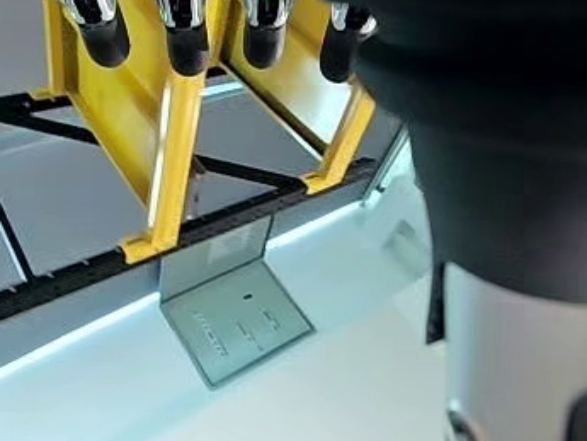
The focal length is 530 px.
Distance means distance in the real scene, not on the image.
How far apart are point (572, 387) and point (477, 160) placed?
0.110 feet

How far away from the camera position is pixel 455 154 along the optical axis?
0.211 ft

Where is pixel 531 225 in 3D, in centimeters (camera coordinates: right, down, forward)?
(2.6, 0.0, 6.5)

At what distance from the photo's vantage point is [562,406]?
0.077 m

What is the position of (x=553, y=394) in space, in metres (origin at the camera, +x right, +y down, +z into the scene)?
(0.033, 0.022, 0.077)

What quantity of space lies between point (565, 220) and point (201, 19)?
0.146m

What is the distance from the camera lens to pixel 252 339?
6.648 feet

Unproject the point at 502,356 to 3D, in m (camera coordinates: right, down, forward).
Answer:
(0.027, 0.018, 0.077)

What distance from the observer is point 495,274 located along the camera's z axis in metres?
0.071

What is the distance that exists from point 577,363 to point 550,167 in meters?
0.028

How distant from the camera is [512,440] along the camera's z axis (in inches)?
3.28

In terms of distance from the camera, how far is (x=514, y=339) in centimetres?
7.5

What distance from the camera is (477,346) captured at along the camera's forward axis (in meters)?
0.079

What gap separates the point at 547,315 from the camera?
0.071 meters

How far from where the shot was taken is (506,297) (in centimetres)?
7.1
